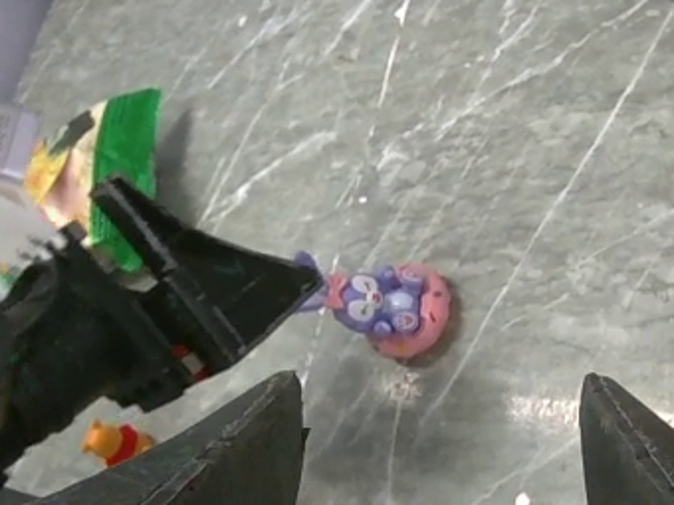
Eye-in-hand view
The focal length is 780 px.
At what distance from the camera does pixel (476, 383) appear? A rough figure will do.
45cm

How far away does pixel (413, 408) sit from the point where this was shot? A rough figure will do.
47cm

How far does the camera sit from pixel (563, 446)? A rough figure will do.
41cm

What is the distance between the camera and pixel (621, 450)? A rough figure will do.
10cm

